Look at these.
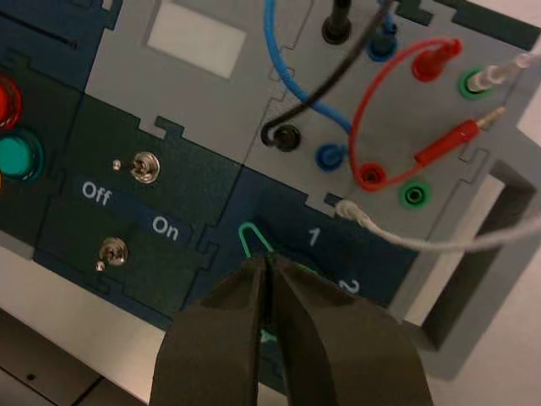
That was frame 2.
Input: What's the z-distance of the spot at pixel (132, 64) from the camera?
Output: Roughly 18.9cm.
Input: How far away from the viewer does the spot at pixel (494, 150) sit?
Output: Roughly 17.5cm.
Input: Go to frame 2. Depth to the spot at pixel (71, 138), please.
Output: Roughly 19.8cm.
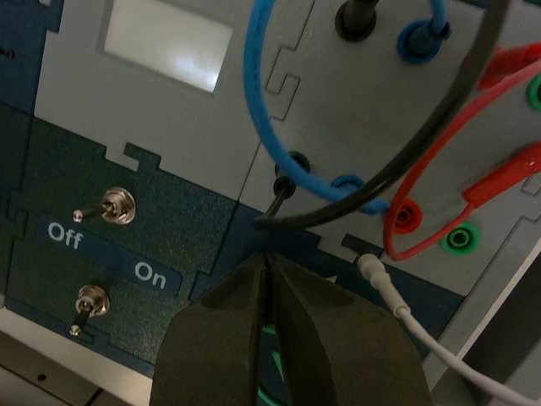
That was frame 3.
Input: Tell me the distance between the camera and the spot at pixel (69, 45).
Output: Roughly 14.1cm.
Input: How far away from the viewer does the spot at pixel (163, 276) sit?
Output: Roughly 16.4cm.
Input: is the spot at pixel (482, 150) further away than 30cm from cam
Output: No.
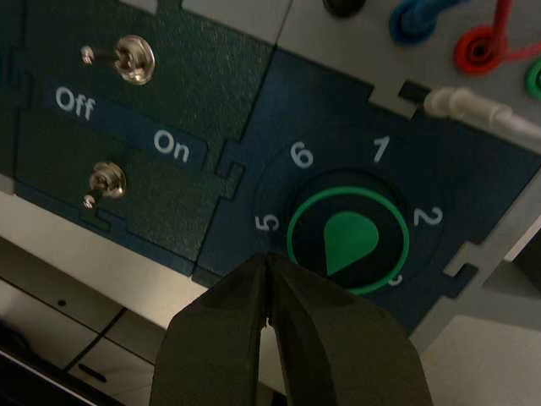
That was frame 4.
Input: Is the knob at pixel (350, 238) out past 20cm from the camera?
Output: No.
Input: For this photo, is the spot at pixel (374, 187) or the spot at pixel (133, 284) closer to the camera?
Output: The spot at pixel (374, 187).
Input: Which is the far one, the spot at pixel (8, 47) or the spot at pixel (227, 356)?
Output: The spot at pixel (8, 47).
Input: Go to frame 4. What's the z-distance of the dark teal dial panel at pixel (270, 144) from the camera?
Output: Roughly 14.0cm.
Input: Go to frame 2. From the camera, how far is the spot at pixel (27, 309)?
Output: Roughly 31.8cm.
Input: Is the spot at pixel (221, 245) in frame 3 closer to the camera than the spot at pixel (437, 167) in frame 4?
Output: No.
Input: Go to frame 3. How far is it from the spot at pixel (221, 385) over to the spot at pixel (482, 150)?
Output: Roughly 11.9cm.
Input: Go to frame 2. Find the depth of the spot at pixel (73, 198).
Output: Roughly 20.3cm.
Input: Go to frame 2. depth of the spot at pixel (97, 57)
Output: Roughly 19.0cm.
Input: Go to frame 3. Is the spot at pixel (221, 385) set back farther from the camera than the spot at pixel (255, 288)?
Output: No.
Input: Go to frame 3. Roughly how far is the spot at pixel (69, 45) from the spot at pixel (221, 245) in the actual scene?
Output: Roughly 10.5cm.
